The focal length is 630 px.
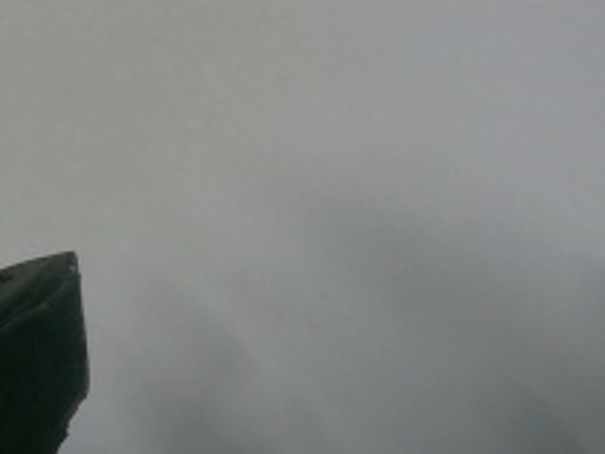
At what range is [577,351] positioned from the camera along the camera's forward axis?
12.6 centimetres

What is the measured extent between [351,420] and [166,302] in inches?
1.99

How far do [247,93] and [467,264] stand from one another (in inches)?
3.18

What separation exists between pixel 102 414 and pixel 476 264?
0.285 ft

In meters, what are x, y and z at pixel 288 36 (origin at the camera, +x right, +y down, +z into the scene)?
(-0.004, -0.058, 0.192)

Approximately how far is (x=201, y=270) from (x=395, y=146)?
5.9 centimetres

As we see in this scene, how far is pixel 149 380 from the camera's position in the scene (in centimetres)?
13.5

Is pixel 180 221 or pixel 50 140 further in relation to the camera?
pixel 50 140

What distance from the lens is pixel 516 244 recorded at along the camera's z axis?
0.142 m

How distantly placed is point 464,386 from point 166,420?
61 millimetres

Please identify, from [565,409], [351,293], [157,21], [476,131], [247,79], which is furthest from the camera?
[157,21]

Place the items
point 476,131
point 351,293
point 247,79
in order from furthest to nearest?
point 247,79, point 476,131, point 351,293

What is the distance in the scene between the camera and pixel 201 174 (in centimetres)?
16.5

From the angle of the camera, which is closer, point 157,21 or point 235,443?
point 235,443

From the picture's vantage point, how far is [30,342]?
76 millimetres

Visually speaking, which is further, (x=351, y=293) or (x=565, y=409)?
(x=351, y=293)

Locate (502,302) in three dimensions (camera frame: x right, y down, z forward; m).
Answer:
(0.043, 0.016, 0.135)

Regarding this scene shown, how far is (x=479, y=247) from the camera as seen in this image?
0.143m

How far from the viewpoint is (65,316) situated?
0.084 meters

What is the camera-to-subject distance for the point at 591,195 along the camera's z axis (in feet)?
0.483

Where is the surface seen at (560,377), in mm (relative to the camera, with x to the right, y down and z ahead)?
(52, 30, 124)

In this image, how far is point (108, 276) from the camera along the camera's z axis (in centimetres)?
15.1

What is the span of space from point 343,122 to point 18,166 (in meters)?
0.089
